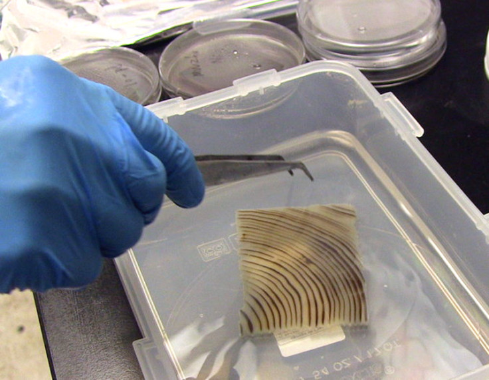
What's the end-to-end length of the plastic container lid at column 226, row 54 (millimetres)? It's 86 millimetres long.
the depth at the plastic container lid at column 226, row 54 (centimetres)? Around 50.4 centimetres.
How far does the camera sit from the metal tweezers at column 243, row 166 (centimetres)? Somewhere near 45.2 centimetres.
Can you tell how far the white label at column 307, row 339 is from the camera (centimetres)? The camera is 39.5 centimetres from the white label at column 307, row 339.
